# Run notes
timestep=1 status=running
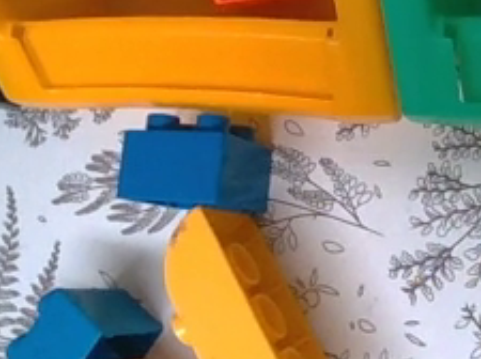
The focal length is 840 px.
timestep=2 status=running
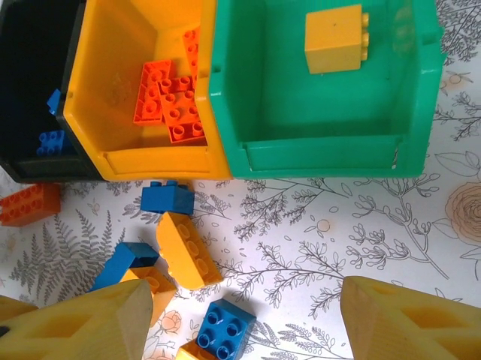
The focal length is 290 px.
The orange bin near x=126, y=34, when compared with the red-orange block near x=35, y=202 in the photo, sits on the right.
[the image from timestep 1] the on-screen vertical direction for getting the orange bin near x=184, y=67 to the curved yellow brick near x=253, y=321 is down
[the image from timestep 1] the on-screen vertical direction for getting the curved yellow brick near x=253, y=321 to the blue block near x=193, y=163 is up
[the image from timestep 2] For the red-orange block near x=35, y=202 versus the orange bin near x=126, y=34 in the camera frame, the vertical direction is down.
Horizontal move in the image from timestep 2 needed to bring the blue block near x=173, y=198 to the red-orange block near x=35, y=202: left.
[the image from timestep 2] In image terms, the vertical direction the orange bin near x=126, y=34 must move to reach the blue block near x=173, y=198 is down.
